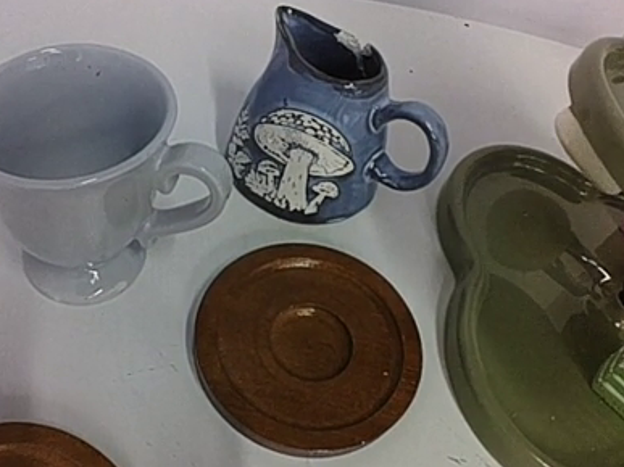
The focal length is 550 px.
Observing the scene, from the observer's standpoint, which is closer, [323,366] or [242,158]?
[323,366]

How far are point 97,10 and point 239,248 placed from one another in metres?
0.26

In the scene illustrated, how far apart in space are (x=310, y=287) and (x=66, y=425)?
13.4cm

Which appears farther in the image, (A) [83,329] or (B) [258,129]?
(B) [258,129]

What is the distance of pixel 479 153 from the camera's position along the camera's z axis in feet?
1.20

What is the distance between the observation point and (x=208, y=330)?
0.24 m

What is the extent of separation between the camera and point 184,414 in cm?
22.8

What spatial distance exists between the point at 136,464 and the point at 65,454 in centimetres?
3.1

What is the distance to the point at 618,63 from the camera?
9.07 inches

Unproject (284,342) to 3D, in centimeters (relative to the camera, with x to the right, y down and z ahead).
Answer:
(-1.3, 5.1, 25.4)

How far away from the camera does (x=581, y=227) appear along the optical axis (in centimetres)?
36.6

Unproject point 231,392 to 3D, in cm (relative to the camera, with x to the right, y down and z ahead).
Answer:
(-3.5, 6.9, 23.1)

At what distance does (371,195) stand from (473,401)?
0.439 feet

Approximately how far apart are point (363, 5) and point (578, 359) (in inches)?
14.93

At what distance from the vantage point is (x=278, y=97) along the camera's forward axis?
276 millimetres

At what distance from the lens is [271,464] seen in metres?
0.22

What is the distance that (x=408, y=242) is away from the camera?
1.053 feet

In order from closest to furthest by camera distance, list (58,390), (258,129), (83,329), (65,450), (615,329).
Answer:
(65,450) < (58,390) < (83,329) < (258,129) < (615,329)

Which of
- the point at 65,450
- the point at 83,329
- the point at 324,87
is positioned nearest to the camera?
the point at 65,450

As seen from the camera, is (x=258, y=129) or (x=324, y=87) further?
(x=258, y=129)

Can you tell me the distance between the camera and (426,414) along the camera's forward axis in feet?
0.83

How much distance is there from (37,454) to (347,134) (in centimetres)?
20.8

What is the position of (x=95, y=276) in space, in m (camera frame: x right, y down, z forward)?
(-0.101, 0.020, 0.244)
